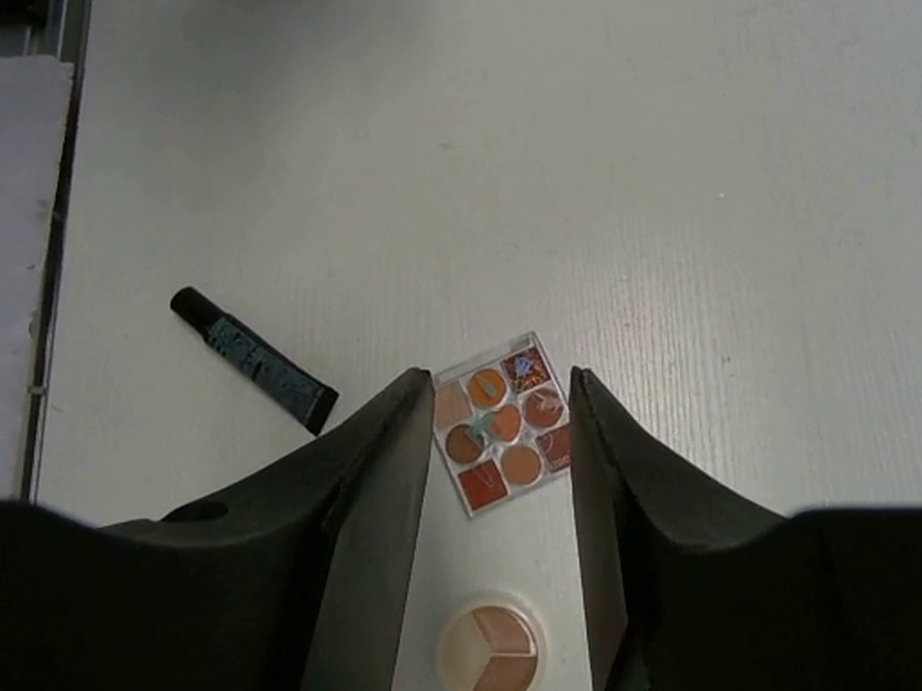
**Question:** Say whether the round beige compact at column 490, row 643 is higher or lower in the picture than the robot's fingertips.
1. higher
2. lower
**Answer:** 2. lower

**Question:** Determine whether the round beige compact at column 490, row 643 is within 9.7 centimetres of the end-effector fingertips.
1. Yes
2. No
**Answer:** 2. No

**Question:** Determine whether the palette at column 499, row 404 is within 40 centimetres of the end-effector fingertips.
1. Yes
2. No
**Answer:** 1. Yes

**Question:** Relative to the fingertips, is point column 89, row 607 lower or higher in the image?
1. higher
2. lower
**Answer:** 2. lower

